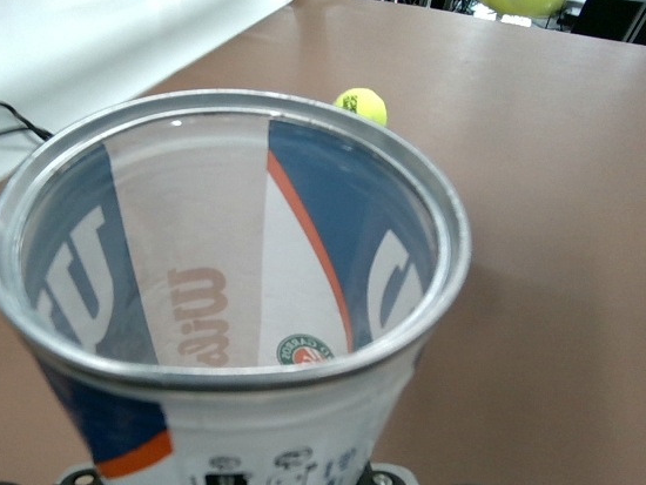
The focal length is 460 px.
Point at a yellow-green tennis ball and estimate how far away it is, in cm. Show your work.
Position in the image: (362, 101)
Opposite edges: (342, 93), (386, 111)
Apparent size = sqrt((386 - 342)**2 + (111 - 93)**2) = 48 px
Real size ~ 5.6 cm
Depth = focal length * real size / apparent size = 460 * 5.6 / 48 = 53.7 cm
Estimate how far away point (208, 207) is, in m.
0.142
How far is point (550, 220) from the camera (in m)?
0.479
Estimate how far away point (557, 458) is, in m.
0.299
